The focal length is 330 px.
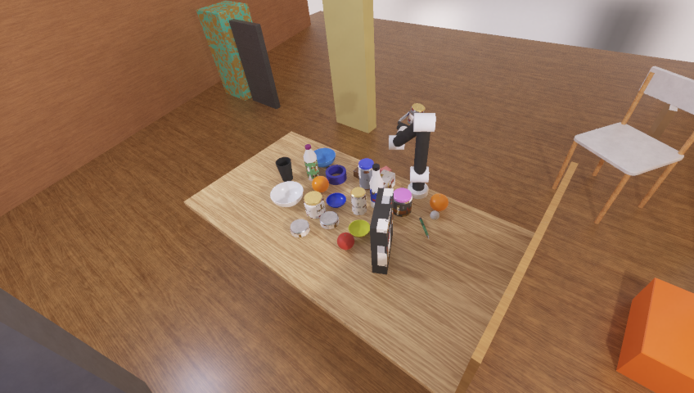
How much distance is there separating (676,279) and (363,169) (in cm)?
195.8

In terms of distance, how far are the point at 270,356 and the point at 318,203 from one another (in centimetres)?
94.2

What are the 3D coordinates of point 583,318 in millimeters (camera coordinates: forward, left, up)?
(1767, -1284, -663)

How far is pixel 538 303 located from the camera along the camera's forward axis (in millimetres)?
1851

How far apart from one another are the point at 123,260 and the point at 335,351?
1.68 m

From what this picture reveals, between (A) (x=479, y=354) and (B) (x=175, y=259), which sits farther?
(B) (x=175, y=259)

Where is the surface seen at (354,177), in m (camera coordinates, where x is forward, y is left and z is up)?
(1.680, -0.040, 0.099)

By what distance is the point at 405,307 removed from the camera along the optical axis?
114.6 centimetres

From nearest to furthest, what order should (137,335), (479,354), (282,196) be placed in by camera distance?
1. (479,354)
2. (282,196)
3. (137,335)

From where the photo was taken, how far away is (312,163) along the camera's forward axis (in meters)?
1.61

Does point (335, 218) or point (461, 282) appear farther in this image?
point (335, 218)

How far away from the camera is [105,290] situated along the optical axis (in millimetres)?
2163

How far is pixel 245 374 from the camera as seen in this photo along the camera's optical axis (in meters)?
1.71

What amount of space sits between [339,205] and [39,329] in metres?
1.16

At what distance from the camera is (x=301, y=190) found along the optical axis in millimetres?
1583

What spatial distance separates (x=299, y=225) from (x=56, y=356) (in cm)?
91.0

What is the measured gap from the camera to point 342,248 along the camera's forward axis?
1.32 m

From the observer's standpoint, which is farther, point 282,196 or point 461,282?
point 282,196

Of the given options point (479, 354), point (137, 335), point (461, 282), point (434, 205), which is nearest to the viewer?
point (479, 354)

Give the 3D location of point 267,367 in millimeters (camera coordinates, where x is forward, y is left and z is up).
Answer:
(1724, 422, -902)

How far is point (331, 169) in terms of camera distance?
168.2 cm

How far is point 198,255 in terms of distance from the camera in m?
2.31

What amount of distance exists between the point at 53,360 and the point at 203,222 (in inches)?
60.58
